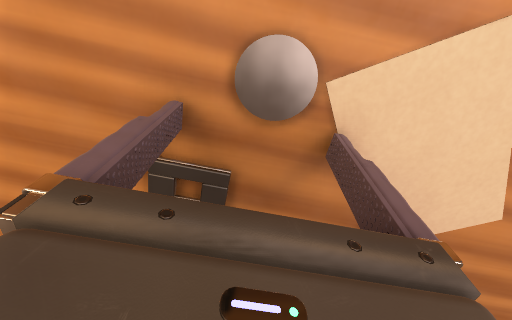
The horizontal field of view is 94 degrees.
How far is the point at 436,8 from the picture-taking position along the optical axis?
0.167 meters

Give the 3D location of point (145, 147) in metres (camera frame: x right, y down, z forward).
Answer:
(-0.063, -0.007, 0.136)

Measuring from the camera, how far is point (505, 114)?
19.9cm

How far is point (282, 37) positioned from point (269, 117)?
6.0 centimetres

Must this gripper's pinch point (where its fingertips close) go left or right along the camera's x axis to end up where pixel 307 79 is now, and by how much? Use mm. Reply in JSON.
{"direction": "right", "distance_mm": 38}

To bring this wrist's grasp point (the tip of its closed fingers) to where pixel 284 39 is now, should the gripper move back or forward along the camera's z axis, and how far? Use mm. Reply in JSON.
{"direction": "back", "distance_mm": 35}

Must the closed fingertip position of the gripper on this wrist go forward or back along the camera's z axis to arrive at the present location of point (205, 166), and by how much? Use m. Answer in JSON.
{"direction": "forward", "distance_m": 0.023}

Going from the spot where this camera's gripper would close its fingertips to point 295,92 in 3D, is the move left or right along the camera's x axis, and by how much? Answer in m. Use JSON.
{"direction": "right", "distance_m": 0.030}

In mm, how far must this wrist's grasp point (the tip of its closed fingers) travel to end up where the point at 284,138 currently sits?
27

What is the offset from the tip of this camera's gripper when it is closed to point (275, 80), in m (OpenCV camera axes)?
(0.014, -0.036, -0.021)

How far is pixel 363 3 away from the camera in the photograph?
0.167 meters

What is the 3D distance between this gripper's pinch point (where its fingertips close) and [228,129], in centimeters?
2.7

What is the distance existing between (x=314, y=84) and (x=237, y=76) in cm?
6.0

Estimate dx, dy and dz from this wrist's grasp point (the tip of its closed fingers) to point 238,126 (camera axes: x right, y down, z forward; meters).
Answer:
(-0.017, -0.005, 0.006)

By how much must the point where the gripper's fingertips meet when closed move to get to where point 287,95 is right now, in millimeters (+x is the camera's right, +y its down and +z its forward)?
(24, -26, -16)

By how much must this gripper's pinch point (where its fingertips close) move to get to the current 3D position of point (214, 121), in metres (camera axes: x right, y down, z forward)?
(-0.038, -0.009, 0.005)

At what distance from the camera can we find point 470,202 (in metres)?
0.242

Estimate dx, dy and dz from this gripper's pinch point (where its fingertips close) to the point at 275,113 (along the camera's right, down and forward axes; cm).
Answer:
(1.5, -1.3, -0.9)

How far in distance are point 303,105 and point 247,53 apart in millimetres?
59

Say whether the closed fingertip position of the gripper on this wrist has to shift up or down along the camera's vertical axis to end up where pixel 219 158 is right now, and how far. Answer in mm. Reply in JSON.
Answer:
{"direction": "down", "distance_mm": 24}
